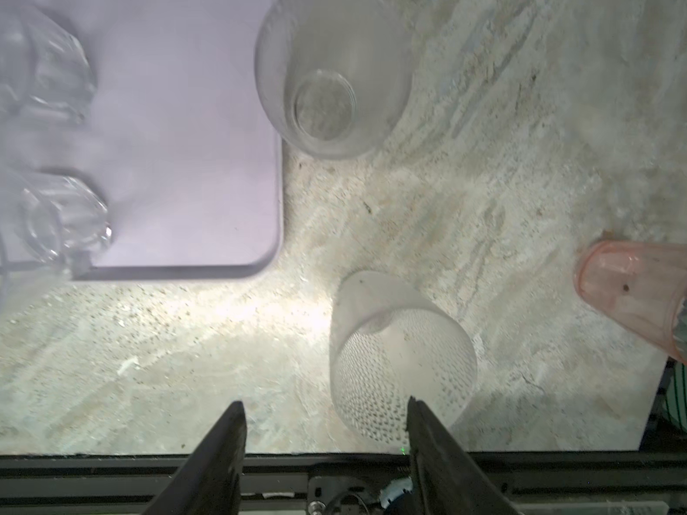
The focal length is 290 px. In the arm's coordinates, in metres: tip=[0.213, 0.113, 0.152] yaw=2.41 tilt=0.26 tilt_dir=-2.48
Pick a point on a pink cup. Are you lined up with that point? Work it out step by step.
Pink cup: at (656, 304)
Going straight down, the gripper lands at: (312, 275)
Gap right in the image ≈ 0.214 m
Gap up in the image ≈ -0.002 m
Image right, in the arm's axes = (cos(yaw), sin(yaw)) = (cos(2.41), sin(2.41)) = (-0.744, 0.668)
Image up, in the arm's axes = (-sin(yaw), cos(yaw)) = (-0.668, -0.744)
Move = gap right × image right + gap up × image up = 0.214 × (-0.744, 0.668) + (-0.002) × (-0.668, -0.744) = (-0.158, 0.144) m
New position = tip + move = (0.213, 0.113) + (-0.158, 0.144) = (0.055, 0.257) m
Distance to move = √((-0.158)² + 0.144²) = 0.214 m
Lined up (within 0.02 m)? 0.214 ≥ 0.02, so no
